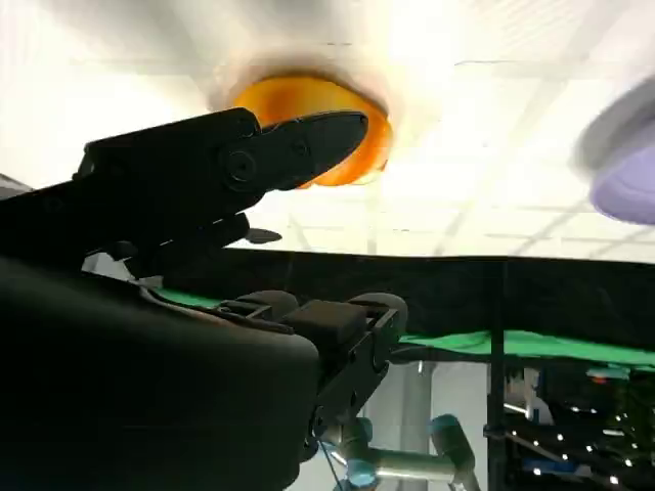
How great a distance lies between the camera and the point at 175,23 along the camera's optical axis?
177mm

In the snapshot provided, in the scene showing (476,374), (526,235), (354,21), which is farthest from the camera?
(476,374)

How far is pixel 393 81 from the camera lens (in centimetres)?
19.9

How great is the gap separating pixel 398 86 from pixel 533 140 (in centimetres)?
9.1

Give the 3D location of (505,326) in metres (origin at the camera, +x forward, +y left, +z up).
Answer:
(0.783, -0.347, -0.153)

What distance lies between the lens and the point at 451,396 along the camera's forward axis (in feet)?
4.566

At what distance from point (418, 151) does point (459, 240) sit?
0.196 m

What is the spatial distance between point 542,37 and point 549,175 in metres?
0.127

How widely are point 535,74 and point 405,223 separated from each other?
0.698 feet

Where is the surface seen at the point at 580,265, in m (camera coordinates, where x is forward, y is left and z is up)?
(0.792, -0.503, -0.033)

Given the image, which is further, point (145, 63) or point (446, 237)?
point (446, 237)

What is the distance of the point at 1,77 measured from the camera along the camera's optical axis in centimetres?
22.4

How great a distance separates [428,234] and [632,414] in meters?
3.869

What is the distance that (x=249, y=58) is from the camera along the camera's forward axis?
19.4 cm

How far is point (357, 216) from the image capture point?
0.379 m

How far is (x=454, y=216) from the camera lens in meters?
0.359

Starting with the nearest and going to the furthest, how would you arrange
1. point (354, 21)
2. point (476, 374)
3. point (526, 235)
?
point (354, 21)
point (526, 235)
point (476, 374)

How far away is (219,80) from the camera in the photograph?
211mm

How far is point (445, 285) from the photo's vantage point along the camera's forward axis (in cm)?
79.5

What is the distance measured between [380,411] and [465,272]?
2.646 ft

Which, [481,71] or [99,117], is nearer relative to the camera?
[481,71]

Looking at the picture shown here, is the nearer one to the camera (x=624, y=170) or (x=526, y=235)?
(x=624, y=170)

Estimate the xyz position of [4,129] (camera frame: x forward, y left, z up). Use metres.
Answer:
(0.282, 0.230, 0.085)
